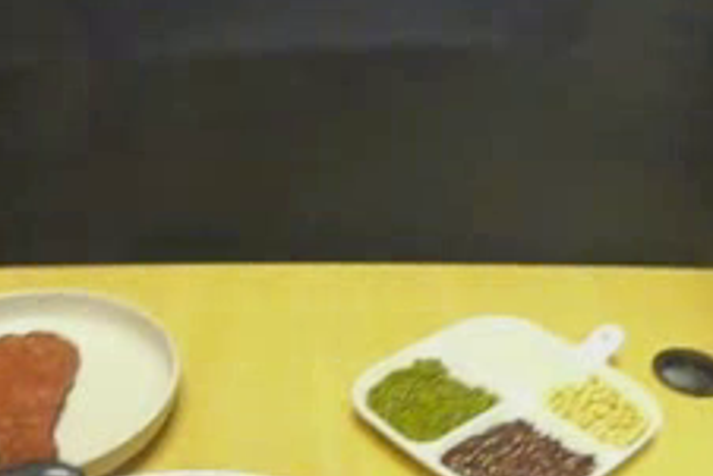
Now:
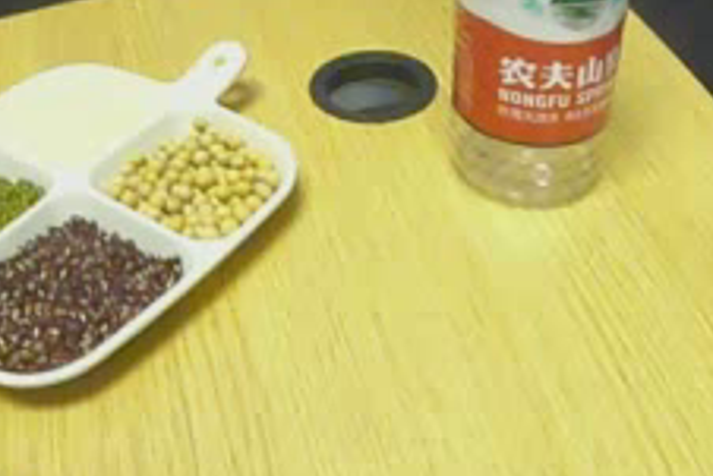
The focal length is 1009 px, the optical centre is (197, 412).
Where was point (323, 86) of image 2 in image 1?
[659, 365]
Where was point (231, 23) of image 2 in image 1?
[599, 308]
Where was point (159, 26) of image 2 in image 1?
[547, 298]
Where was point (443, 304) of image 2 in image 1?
out of view
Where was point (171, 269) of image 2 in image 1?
[588, 462]
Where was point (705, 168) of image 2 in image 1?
out of view
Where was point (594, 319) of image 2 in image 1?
out of view
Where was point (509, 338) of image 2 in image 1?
out of view
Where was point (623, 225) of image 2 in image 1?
out of view
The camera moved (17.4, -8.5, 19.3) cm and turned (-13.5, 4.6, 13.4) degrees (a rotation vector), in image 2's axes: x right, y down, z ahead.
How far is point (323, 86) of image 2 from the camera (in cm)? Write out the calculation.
Match in image 1: (659, 365)
Lens distortion: too large to triangulate
Depth ~ 42.8 cm
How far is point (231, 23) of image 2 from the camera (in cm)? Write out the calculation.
Match in image 1: (599, 308)
Lens distortion: too large to triangulate
Depth ~ 48.3 cm
